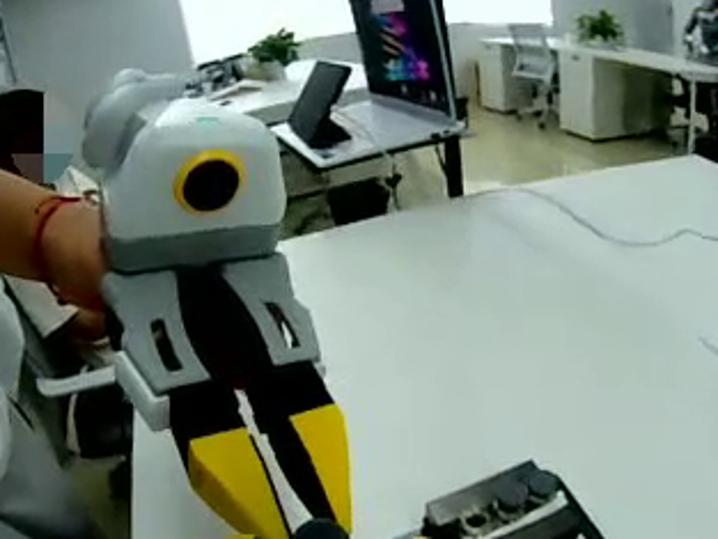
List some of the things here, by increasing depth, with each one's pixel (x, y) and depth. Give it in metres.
- white desk: [377, 127]; 0.809 m
- black monitor: [308, 120]; 0.819 m
- green potted plant: [269, 58]; 2.790 m
- green potted plant: [604, 28]; 2.843 m
- gray office chair: [535, 63]; 3.350 m

